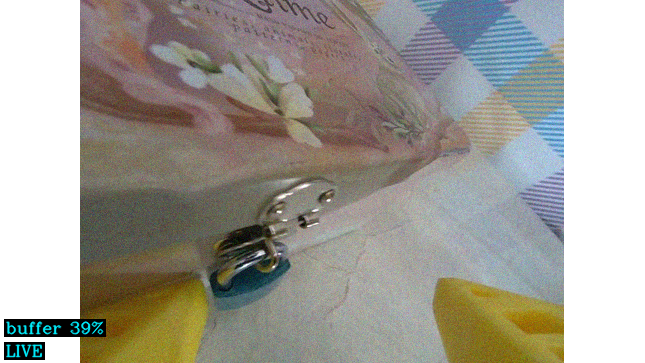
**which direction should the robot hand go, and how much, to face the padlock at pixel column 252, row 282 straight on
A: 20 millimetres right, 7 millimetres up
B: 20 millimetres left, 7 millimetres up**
B

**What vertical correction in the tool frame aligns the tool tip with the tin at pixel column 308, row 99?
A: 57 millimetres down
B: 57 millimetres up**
B

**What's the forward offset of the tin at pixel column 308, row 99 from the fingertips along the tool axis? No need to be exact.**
14 millimetres

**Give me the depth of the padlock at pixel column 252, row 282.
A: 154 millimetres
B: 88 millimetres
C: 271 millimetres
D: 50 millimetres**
B

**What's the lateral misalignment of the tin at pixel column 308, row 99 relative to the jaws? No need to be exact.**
3 millimetres left

